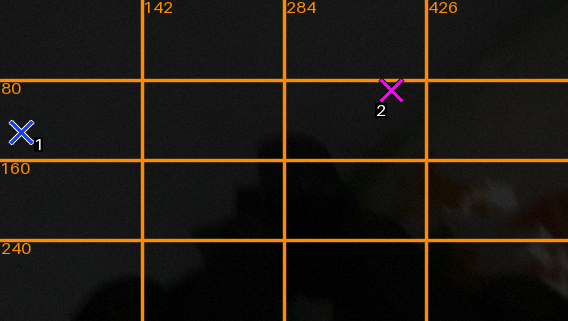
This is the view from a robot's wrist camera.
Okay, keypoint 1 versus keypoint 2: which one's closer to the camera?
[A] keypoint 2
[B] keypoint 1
A
